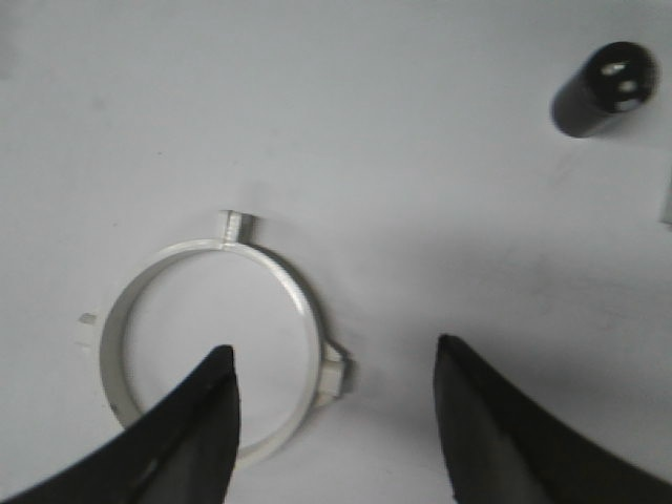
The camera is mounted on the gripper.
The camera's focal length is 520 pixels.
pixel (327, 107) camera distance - 10.8 in
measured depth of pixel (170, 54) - 11.2 in
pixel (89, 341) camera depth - 11.2 in
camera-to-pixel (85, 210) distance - 11.3 in
